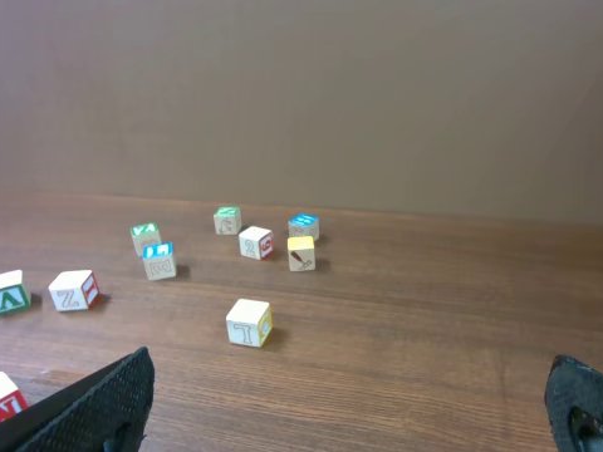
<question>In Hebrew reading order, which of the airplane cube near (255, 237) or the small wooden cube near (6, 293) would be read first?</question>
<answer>The airplane cube.</answer>
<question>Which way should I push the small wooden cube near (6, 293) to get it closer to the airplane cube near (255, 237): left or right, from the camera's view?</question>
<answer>Right.</answer>
